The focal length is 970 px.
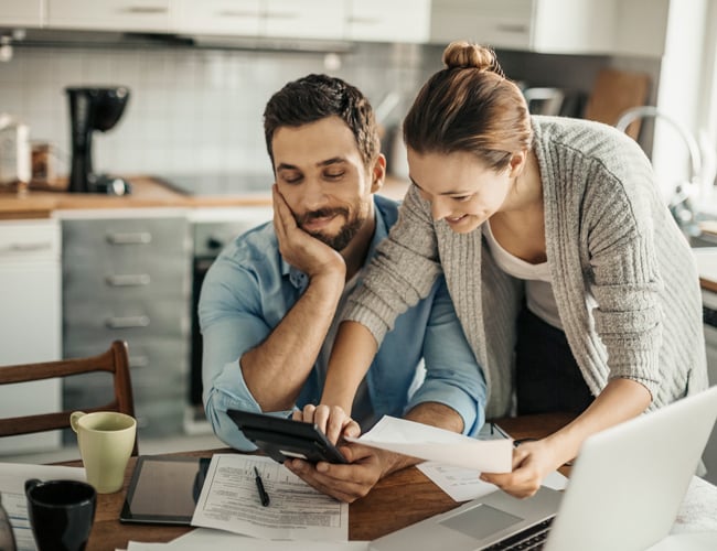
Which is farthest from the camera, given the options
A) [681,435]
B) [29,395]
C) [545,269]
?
[29,395]

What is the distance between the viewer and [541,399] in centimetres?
211

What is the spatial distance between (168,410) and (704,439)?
254 centimetres

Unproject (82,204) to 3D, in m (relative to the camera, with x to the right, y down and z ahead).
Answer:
(-0.92, -0.24, 3.23)

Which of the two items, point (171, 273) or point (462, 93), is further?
point (171, 273)

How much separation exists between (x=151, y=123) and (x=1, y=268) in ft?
3.29

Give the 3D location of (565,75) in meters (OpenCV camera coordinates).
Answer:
(0.88, -0.85, 4.11)

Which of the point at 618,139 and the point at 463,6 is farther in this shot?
the point at 463,6

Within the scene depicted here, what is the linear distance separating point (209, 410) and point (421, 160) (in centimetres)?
58

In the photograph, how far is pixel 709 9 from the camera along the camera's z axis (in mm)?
3459

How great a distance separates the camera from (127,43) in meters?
3.71

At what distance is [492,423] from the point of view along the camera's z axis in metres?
1.76

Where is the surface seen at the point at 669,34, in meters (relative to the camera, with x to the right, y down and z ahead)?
(1.10, -0.85, 3.43)

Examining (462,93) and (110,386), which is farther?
(110,386)

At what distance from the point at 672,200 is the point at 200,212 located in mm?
1592

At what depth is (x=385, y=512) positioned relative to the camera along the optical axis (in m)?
1.41

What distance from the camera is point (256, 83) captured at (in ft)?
13.1

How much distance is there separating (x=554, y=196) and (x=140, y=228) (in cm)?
198

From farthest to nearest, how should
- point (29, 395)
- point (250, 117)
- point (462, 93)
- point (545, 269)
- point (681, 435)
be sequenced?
1. point (250, 117)
2. point (29, 395)
3. point (545, 269)
4. point (462, 93)
5. point (681, 435)

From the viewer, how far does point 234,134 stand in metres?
4.02

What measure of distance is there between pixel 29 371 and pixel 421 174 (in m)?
0.81

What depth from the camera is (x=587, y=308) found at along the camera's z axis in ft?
5.67

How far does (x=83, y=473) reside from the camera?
1446 millimetres
